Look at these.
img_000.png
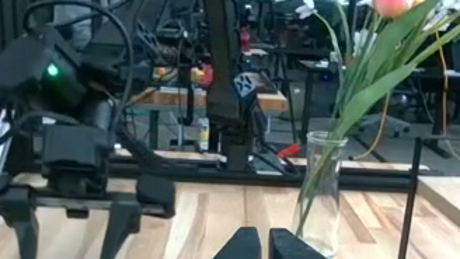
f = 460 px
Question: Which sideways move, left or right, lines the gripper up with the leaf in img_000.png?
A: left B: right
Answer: B

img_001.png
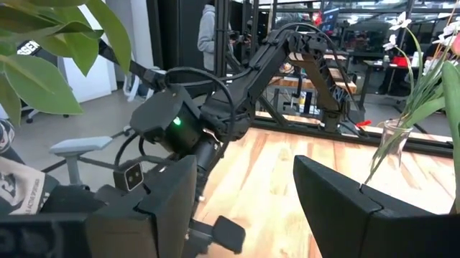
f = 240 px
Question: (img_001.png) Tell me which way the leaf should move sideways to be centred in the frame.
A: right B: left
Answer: A

